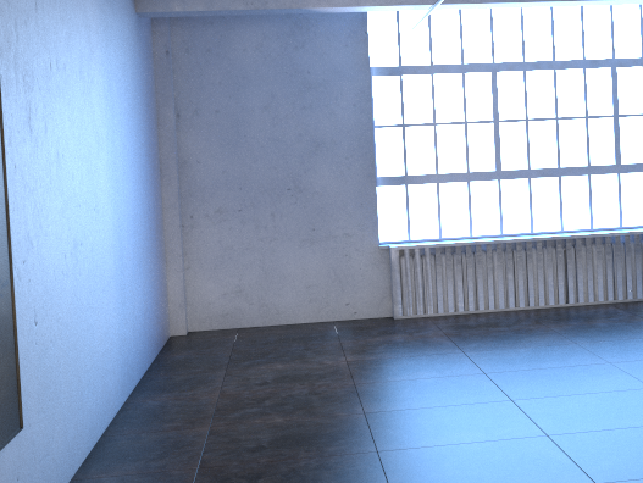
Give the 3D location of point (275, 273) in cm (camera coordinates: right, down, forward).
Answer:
(-53, 38, 1292)

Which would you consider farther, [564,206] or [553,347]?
[564,206]

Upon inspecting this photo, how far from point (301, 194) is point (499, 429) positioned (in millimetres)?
6156

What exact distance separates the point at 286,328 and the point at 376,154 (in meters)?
2.33

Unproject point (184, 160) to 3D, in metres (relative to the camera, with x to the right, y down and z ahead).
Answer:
(-1.56, -0.94, 12.80)

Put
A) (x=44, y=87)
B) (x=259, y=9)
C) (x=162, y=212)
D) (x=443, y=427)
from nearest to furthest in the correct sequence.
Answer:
(x=44, y=87), (x=443, y=427), (x=259, y=9), (x=162, y=212)

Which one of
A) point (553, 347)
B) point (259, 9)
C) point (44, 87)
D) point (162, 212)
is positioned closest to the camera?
point (44, 87)

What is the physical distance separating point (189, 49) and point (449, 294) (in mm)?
4161

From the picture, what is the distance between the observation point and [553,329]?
439 inches

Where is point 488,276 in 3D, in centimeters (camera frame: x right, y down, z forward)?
(199, 42, 1278)

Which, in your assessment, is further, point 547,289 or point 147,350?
point 547,289

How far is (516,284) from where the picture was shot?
1283 cm

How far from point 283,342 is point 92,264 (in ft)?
13.1

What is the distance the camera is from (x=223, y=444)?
739cm

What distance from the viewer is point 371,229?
1292 cm

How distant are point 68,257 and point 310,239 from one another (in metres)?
5.97

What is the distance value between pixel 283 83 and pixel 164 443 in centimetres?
616

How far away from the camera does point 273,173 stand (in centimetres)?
1285

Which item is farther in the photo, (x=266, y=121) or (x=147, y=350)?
(x=266, y=121)

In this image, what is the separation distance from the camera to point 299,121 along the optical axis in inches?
505

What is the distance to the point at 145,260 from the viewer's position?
428 inches

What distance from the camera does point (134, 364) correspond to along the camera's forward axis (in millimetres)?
9757

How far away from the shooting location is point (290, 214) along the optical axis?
12882mm
